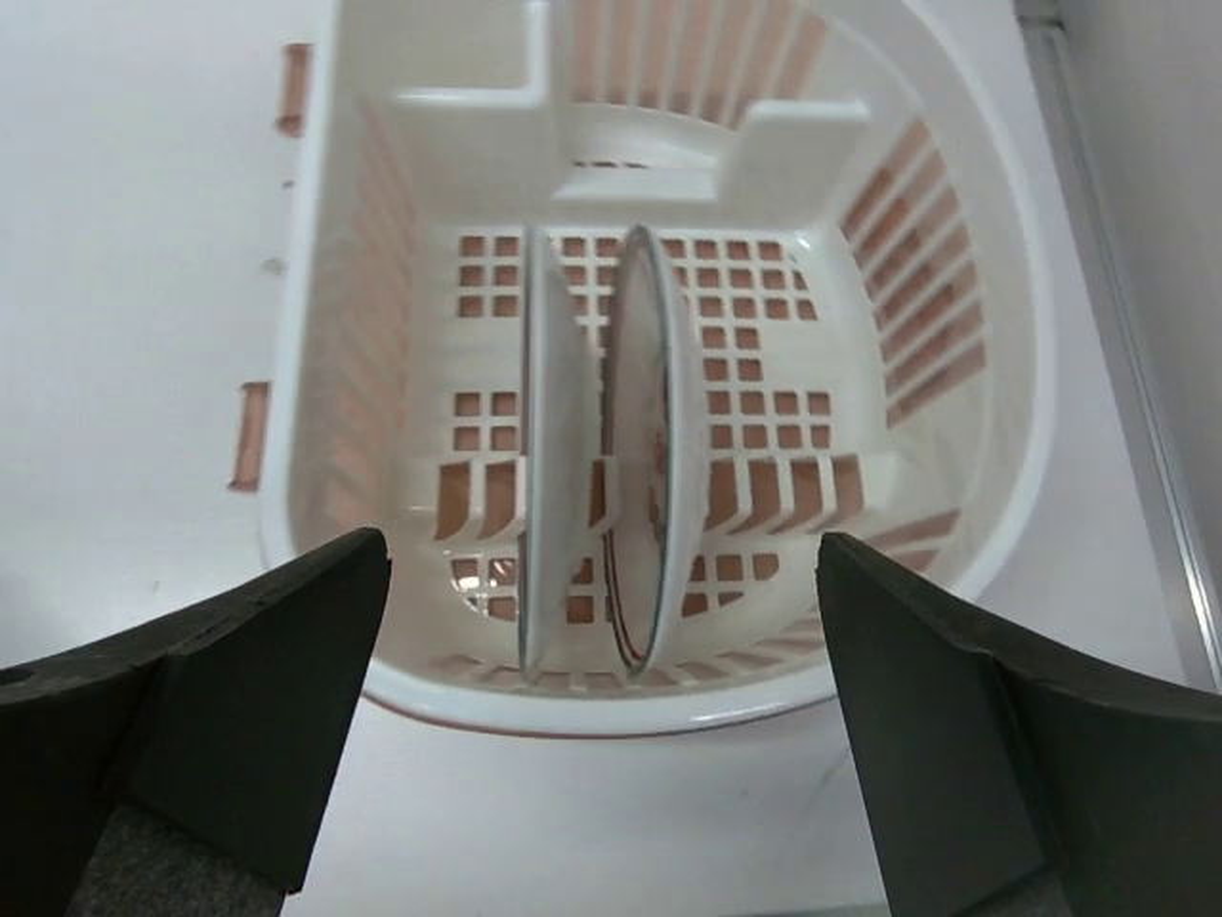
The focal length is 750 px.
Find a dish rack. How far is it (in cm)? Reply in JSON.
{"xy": [808, 151], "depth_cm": 44.0}
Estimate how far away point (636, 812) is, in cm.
40.3
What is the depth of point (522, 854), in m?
0.392
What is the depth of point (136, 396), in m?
0.447
